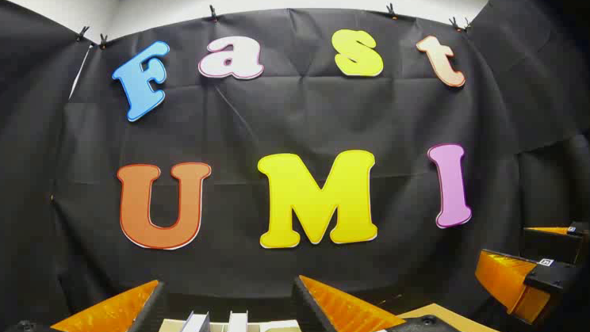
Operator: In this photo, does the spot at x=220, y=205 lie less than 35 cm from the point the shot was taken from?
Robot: No.
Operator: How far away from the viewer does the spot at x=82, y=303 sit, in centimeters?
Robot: Approximately 46.6 cm.
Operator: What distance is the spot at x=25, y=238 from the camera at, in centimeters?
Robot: Approximately 36.9 cm.
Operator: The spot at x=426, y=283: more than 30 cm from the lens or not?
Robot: Yes.
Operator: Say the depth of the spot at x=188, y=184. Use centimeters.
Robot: Approximately 63.9 cm.
